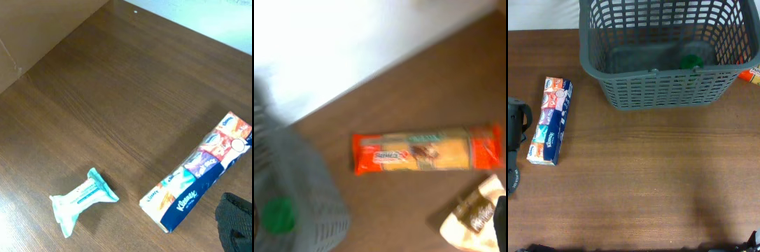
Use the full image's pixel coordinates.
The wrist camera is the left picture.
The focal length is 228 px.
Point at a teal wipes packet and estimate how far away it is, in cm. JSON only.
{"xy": [84, 200], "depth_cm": 43.1}
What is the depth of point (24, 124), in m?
0.581
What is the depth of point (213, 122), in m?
0.523
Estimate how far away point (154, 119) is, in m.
0.544
